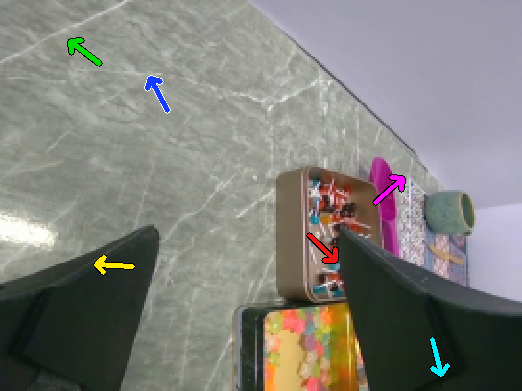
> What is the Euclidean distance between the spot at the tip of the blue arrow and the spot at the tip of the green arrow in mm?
84 millimetres or so.
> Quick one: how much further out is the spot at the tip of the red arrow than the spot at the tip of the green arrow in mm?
204 millimetres.
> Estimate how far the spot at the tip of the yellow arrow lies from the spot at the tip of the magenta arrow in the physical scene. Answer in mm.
I get 752 millimetres.
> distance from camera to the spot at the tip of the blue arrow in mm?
It's roughly 368 millimetres from the lens.
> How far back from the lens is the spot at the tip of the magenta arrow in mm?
740 millimetres or so.
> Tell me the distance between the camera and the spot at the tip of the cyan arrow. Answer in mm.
67 millimetres, roughly.
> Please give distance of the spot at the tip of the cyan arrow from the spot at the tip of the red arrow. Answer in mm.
About 468 millimetres.
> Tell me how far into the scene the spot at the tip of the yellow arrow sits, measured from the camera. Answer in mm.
It's roughly 96 millimetres from the lens.
